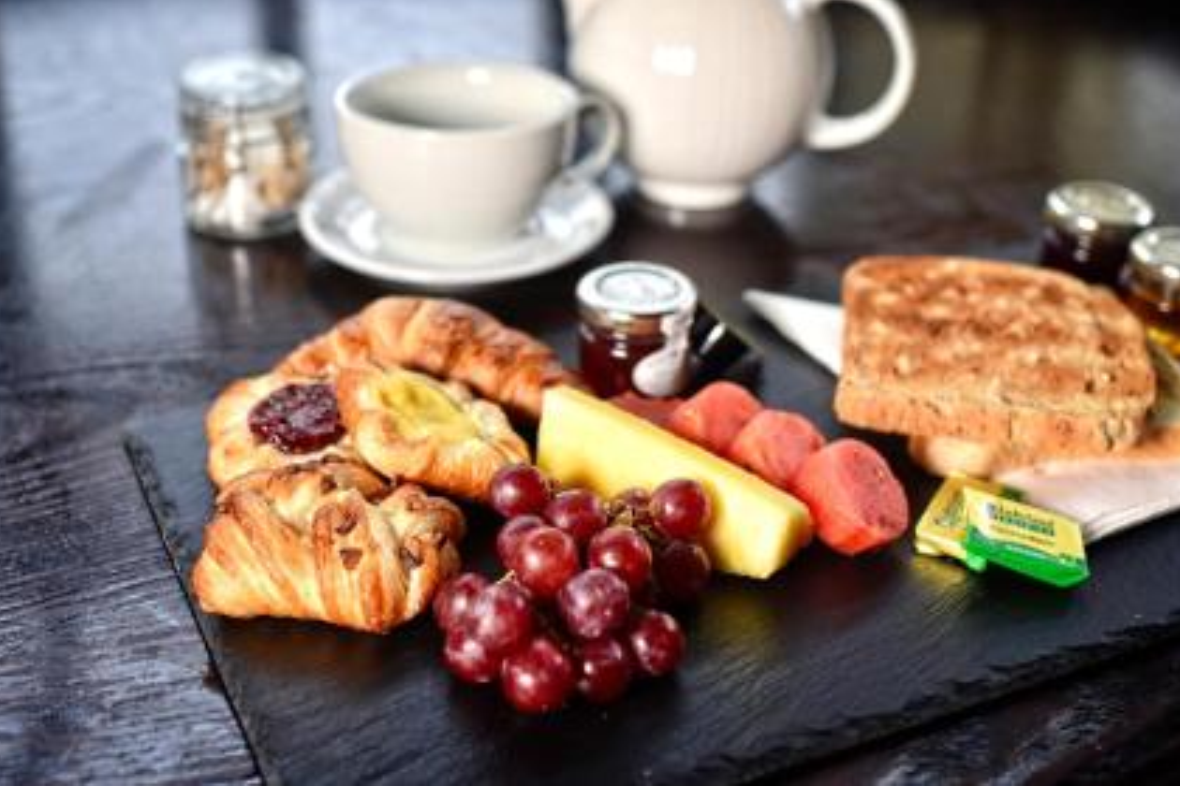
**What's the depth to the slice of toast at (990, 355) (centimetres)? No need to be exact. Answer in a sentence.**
The distance between the lens and the slice of toast at (990, 355) is 102 cm.

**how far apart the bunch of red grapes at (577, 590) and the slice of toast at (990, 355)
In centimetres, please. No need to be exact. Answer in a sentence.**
The bunch of red grapes at (577, 590) and the slice of toast at (990, 355) sit about 24 cm from each other.

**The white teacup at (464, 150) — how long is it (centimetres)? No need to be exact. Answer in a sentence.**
Based on the photo, the length of the white teacup at (464, 150) is estimated at 12 cm.

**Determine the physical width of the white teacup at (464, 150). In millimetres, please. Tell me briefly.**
Edge to edge, the white teacup at (464, 150) spans 85 mm.

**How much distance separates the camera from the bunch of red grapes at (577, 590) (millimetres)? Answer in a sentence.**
Seen from the camera, the bunch of red grapes at (577, 590) lies at a depth of 865 mm.

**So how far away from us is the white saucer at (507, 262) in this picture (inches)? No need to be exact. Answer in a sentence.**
The white saucer at (507, 262) is at a depth of 45 in.

